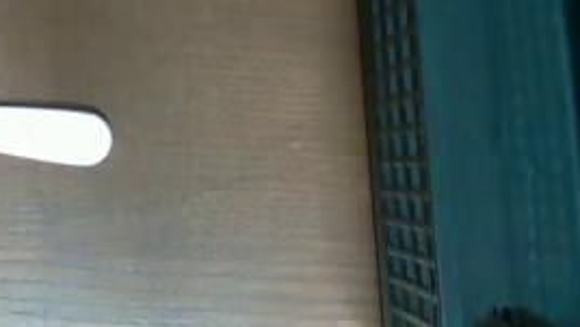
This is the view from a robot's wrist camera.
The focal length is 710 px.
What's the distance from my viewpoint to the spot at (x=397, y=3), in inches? About 10.8 inches.
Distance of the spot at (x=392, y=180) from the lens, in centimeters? About 29.8 centimeters.
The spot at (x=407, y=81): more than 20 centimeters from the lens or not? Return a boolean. True
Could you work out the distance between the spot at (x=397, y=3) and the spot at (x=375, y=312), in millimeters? About 138 millimeters.
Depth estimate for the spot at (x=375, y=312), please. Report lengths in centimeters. About 32.9 centimeters.
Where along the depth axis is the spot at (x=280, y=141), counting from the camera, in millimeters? About 318 millimeters.
